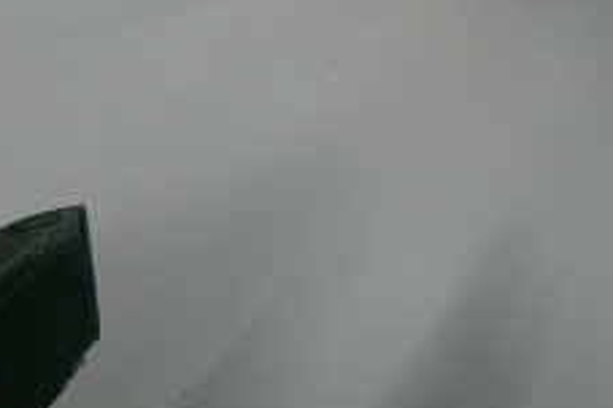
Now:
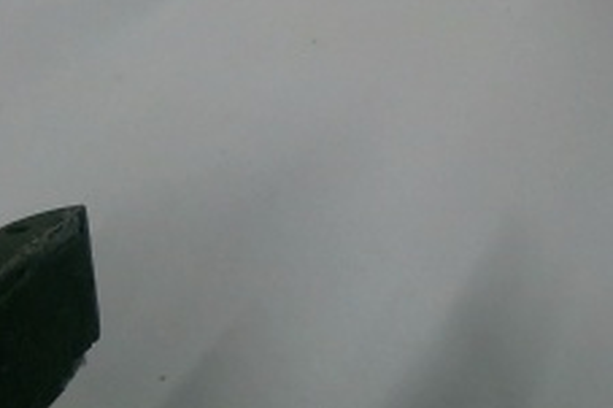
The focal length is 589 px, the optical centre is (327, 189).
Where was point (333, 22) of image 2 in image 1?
[345, 42]
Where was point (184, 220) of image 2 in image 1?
[196, 231]
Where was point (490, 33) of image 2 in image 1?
[499, 54]
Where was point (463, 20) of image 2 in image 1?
[472, 41]
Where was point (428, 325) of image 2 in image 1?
[431, 340]
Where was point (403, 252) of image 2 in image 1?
[409, 267]
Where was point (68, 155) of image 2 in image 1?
[85, 166]
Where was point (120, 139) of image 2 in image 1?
[135, 151]
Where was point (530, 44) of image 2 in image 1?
[539, 65]
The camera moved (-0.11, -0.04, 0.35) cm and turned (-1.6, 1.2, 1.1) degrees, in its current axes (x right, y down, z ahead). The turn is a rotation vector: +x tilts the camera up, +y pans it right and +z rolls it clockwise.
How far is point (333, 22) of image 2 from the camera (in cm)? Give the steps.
Match in image 1: (345, 42)
Lens distortion: small
Without the rotation = (345, 42) rotated by (1.6, -1.2, -1.1) degrees = (330, 24)
Disparity in x = 330 - 333 = -3 px, too small to triangulate
Depth by eye ~ 19.1 cm
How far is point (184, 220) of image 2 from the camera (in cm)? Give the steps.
Match in image 1: (196, 231)
Lens distortion: small
Without the rotation = (196, 231) rotated by (1.6, -1.2, -1.1) degrees = (184, 217)
Disparity in y = 217 - 220 = -3 px, too small to triangulate
Depth by eye ~ 14.5 cm
